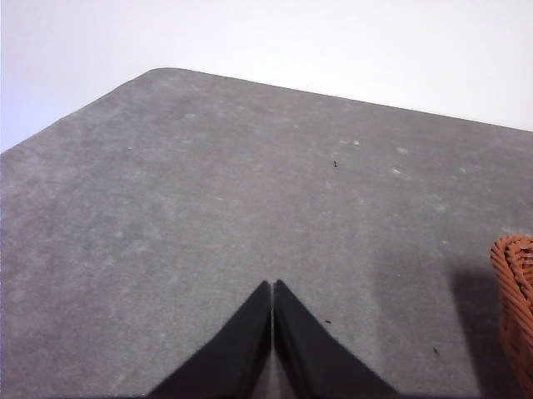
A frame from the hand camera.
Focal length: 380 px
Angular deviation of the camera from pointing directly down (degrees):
57
